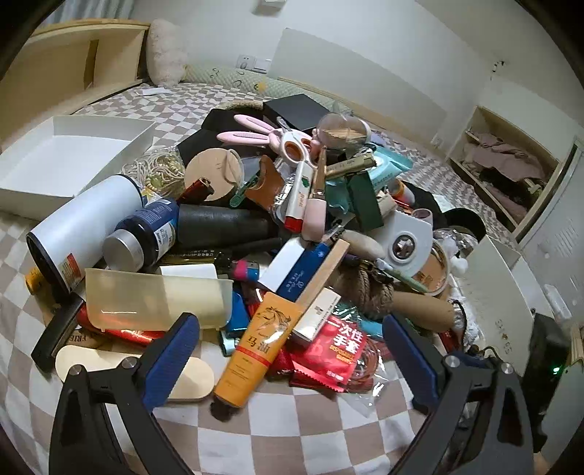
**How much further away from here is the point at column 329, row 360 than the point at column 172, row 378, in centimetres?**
9.8cm

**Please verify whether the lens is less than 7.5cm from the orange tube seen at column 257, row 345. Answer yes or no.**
no

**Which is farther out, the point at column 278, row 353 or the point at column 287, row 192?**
the point at column 287, row 192

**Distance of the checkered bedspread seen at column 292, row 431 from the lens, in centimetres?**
13.2cm

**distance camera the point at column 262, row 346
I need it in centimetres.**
15.6cm

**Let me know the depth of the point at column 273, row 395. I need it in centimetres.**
15.2cm

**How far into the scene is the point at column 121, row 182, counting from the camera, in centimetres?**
16.5cm

